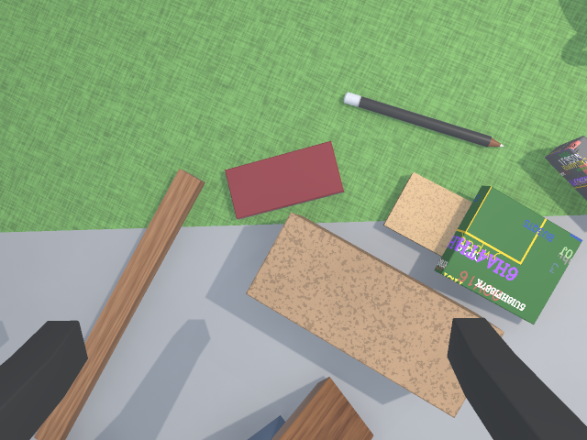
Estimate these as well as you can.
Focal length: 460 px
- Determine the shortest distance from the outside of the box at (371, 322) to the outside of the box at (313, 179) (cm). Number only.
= 0.9
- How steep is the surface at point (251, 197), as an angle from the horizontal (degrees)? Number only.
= 0
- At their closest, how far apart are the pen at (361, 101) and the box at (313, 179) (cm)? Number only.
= 3.0
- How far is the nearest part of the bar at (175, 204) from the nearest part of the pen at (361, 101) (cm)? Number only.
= 12.1
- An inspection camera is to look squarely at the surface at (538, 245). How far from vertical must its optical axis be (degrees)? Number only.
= 15
